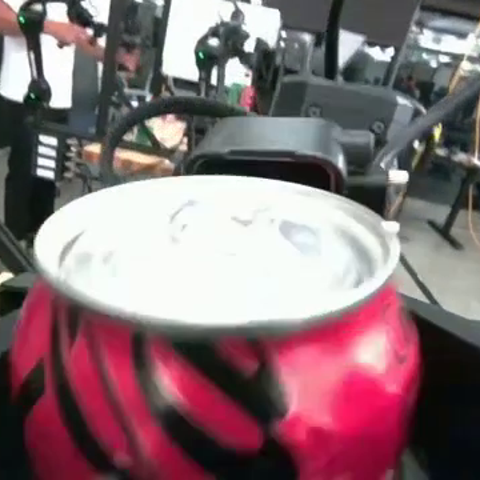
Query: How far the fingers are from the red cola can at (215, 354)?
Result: 2.3 in, roughly.
